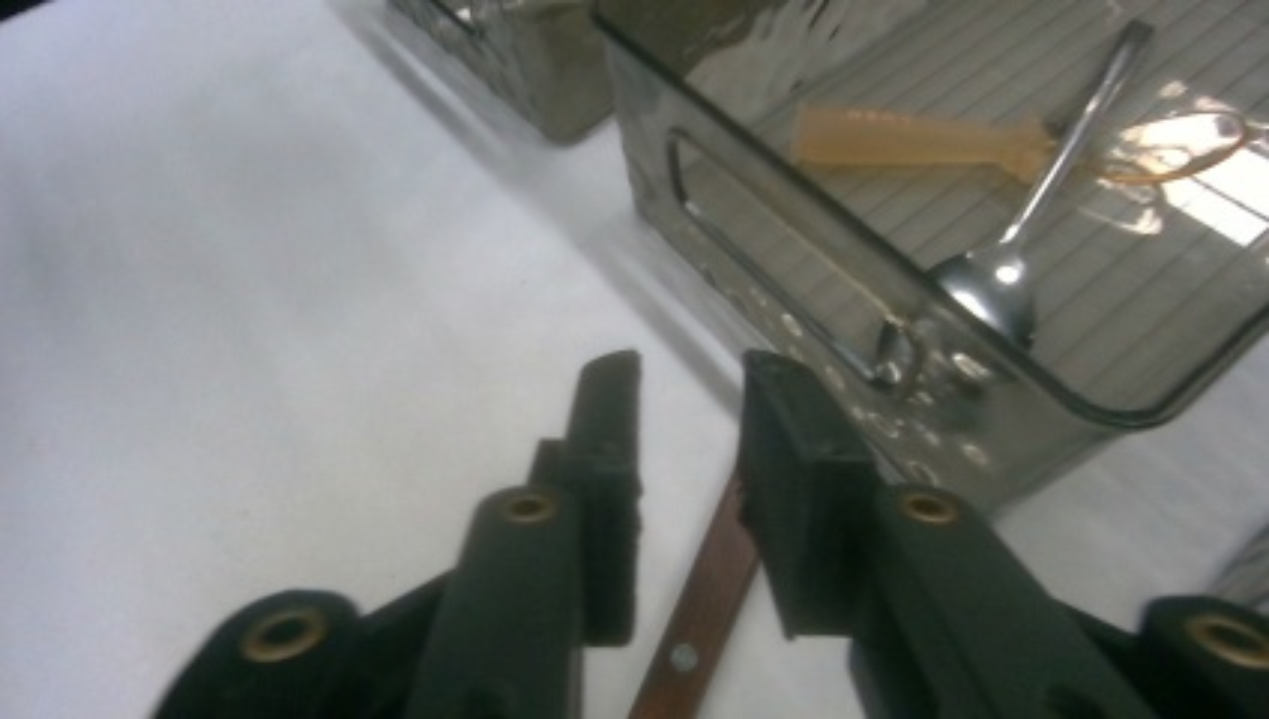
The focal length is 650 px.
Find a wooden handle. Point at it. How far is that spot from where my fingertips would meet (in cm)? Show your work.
Where the fingertips would meet: at (685, 398), depth ~ 11.2 cm
Wooden handle: at (710, 597), depth ~ 15.9 cm
Ahead = object depth - fingertip depth = 15.9 - 11.2 = 4.7 cm
Right of the fingertips ~ 1.0 cm
Down from the fingertips ~ 5.1 cm
Total distance = sqrt(ahead**2 + right**2 + down**2) = sqrt(4.7**2 + 1.0**2 + 5.1**2) = 7.0 cm
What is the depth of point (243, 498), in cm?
19.8
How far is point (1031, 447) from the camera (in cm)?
12.0
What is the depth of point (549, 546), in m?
0.06
